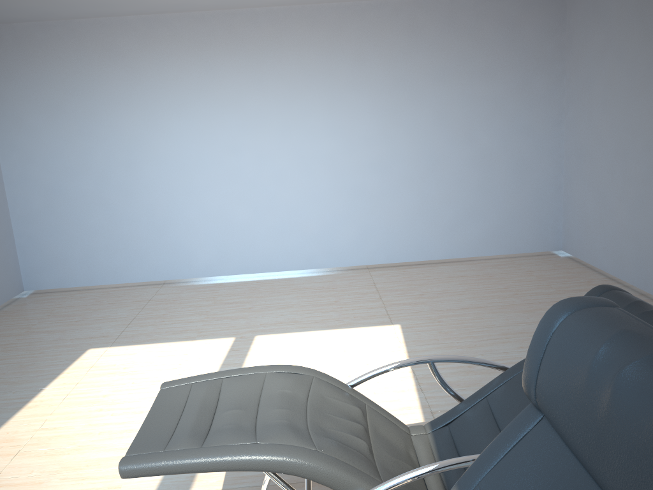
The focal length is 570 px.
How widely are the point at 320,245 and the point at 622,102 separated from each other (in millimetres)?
3376

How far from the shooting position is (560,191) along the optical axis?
6.54 metres

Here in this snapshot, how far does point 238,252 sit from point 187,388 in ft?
14.1

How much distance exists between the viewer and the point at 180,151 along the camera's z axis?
20.6 ft

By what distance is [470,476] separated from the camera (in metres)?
1.43

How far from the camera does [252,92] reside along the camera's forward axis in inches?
243

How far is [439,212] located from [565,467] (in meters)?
5.42

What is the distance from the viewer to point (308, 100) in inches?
245

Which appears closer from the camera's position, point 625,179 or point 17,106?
point 625,179

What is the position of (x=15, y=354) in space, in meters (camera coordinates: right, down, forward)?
(-2.59, 0.91, 4.70)

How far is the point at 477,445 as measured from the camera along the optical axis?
225cm

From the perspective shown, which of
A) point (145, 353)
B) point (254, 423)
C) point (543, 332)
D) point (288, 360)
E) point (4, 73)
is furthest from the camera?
point (4, 73)

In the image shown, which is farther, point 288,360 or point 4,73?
point 4,73

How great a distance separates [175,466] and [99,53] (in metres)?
5.41

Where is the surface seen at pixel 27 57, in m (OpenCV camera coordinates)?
(-3.18, -1.99, 6.00)

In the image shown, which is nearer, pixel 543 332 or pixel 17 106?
pixel 543 332

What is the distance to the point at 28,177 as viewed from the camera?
6264 millimetres

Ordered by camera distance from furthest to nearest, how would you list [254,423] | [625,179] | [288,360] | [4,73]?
[4,73]
[625,179]
[288,360]
[254,423]

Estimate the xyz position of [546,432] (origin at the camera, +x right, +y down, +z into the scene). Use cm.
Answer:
(52, 45, 135)

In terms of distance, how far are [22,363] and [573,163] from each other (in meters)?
5.73

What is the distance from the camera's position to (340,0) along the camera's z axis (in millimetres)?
5938

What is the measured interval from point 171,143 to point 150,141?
0.22 metres

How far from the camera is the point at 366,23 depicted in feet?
19.9
